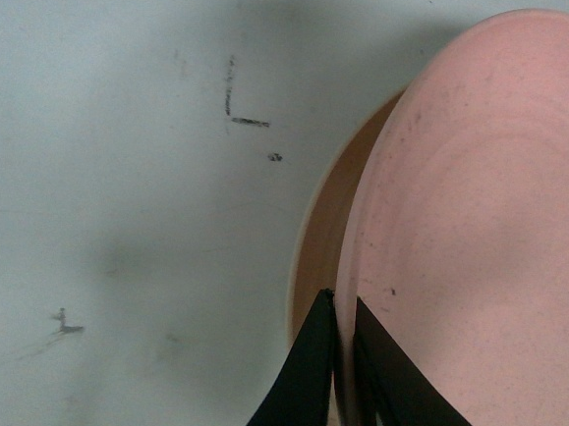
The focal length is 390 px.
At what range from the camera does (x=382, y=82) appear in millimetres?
191

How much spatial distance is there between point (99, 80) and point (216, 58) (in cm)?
5.1

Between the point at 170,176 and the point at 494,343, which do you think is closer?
the point at 494,343

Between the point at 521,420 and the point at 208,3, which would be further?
the point at 208,3

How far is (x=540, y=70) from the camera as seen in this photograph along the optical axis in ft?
0.496

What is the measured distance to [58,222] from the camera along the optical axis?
0.519 ft

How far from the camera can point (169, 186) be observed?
16.8 cm

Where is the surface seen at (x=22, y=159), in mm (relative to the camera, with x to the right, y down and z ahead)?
(-106, -22, 159)

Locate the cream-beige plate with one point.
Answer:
(323, 225)

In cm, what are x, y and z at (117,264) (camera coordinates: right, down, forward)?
(-6.8, 2.1, 16.0)

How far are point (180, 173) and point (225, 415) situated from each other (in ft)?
0.336

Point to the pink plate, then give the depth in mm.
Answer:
(481, 225), 142 mm

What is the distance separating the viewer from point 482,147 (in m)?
0.147

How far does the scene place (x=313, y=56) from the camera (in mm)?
188

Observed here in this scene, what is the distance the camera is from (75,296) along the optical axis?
15.6 cm

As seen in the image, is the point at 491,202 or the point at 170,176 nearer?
the point at 491,202

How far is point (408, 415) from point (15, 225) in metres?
0.159

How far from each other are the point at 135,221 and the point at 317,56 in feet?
0.373

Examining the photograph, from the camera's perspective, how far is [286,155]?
17.9 cm
